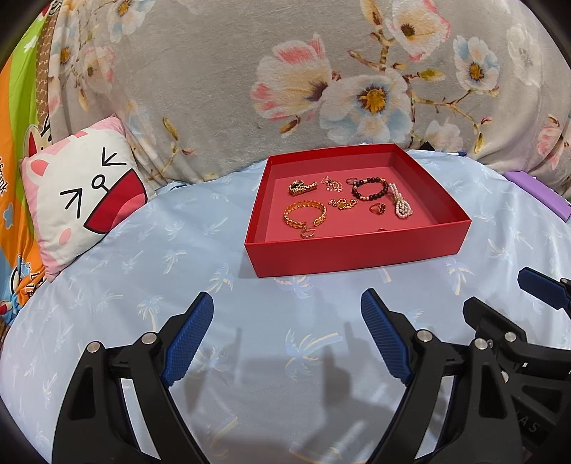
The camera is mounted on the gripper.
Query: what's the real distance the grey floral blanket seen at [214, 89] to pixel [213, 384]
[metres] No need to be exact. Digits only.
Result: 0.51
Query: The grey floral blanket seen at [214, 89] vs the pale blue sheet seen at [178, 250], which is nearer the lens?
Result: pale blue sheet
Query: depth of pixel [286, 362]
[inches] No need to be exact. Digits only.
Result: 6
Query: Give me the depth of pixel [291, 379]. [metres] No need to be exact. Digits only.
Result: 0.13
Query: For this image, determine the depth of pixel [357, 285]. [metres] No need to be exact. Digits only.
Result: 0.20
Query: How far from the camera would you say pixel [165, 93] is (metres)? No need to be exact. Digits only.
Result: 0.38
